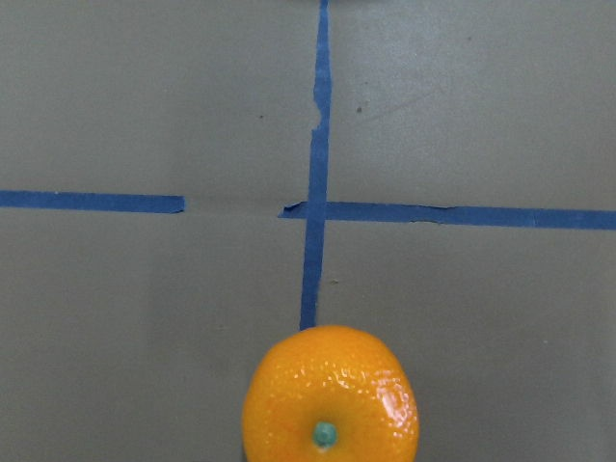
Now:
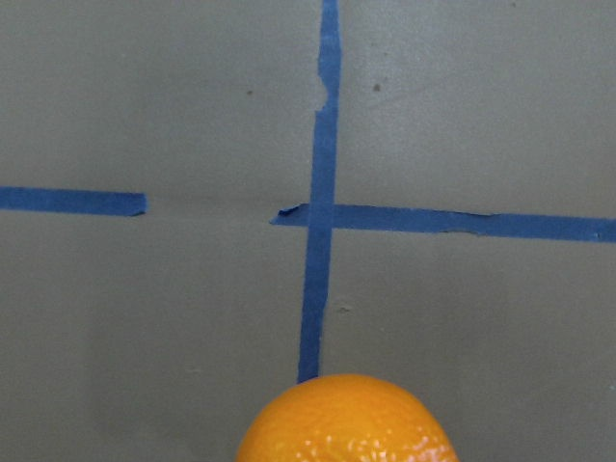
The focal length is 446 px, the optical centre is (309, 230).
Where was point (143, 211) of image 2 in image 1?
[182, 209]
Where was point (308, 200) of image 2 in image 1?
[306, 198]
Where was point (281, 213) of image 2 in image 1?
[285, 209]
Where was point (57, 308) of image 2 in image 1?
[121, 282]
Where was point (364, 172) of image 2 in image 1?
[350, 176]
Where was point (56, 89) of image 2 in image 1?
[116, 118]
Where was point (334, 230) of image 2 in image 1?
[326, 221]
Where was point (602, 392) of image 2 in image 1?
[536, 344]
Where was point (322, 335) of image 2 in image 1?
[317, 301]
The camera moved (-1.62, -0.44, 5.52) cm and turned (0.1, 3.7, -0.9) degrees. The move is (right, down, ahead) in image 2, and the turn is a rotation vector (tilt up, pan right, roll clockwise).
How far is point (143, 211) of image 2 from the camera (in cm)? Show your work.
In image 1: (182, 209)
Lens distortion: small
With the camera's turn undone = (182, 209) rotated by (-0.1, -3.7, 0.9) degrees = (151, 207)
Shift in x = 151 - 143 = 8 px, too small to triangulate
Depth ≈ 18.4 cm
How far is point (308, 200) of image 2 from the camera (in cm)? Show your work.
In image 1: (306, 198)
Lens distortion: small
With the camera's turn undone = (306, 198) rotated by (-0.1, -3.7, 0.9) degrees = (278, 198)
Shift in x = 278 - 308 = -30 px
Pixels from centre = 278 - 309 = -31 px
Depth = (focal length * move right - pixels from centre * move ahead) / shift = (446 * (-1.62) - (-31) * 5.52) / (-30) = (-722.52 - (-171.12)) / (-30) = -551.4 / (-30) = 18.4 cm
